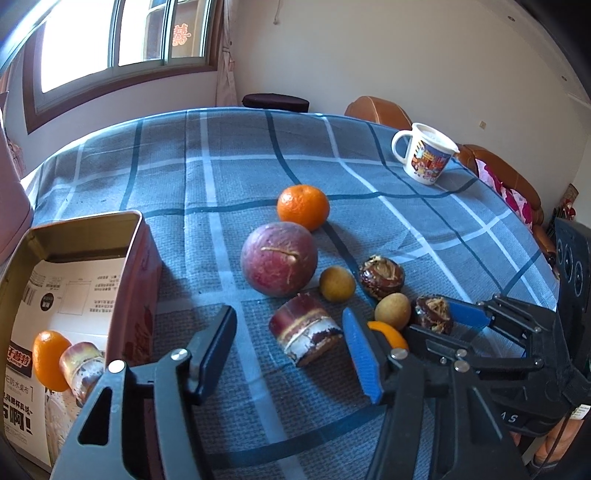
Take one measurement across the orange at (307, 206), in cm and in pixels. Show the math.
Real size ≈ 4.7 cm
Edge pixels: (279, 197), (328, 214)
Size in pixels = √((328 - 279)² + (214 - 197)²) = 52 px
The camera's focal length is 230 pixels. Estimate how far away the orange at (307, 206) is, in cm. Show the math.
Distance = focal length × real size / size in pixels = 230 × 4.7 / 52 = 20.8 cm
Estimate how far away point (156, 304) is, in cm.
13.6
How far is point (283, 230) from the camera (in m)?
0.136
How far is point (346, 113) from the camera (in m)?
1.717
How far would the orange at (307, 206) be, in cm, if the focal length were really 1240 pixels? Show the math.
Distance = focal length × real size / size in pixels = 1240 × 4.7 / 52 = 112.1 cm
